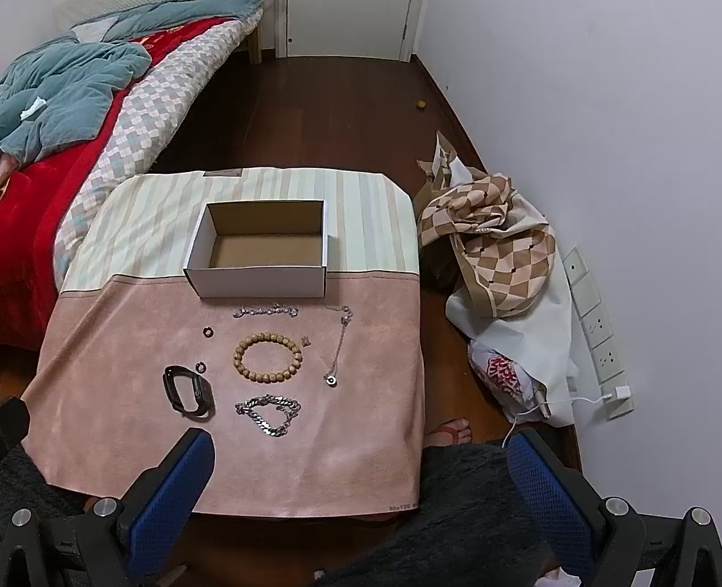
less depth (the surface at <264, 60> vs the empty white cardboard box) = the empty white cardboard box
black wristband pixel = <187, 390>
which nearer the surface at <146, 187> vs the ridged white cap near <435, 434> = not in the image
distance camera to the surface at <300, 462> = 35.6 cm
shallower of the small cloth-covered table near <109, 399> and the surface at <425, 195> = the small cloth-covered table near <109, 399>
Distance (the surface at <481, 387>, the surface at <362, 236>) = 58.6 cm
